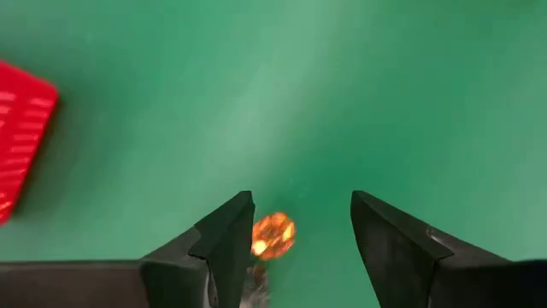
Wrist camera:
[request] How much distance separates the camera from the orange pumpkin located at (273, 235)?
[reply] From the lens, the orange pumpkin located at (273, 235) is about 144 millimetres away.
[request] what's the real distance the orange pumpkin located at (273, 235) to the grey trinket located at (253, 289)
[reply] The orange pumpkin located at (273, 235) and the grey trinket located at (253, 289) sit about 33 millimetres from each other.
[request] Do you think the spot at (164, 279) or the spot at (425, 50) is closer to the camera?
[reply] The spot at (164, 279) and the spot at (425, 50) differ in depth, and the closer of them is the spot at (164, 279).
